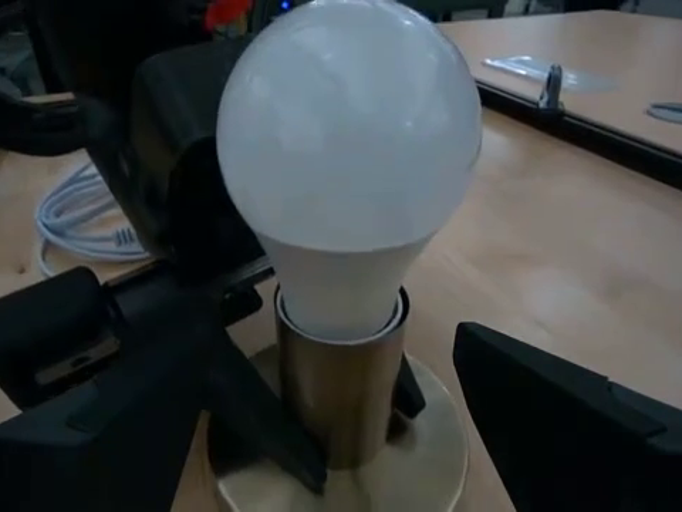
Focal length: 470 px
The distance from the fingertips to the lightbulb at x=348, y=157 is 0.043 meters.
